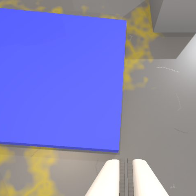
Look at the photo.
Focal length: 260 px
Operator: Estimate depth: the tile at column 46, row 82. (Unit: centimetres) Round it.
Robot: 19 cm from the camera.
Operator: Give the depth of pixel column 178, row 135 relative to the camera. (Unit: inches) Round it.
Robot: 7 in, roughly.
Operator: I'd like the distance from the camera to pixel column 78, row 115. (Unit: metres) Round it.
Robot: It's roughly 0.18 m from the lens.
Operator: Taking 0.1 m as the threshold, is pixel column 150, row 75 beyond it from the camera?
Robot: yep
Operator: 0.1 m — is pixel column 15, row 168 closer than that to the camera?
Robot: nope
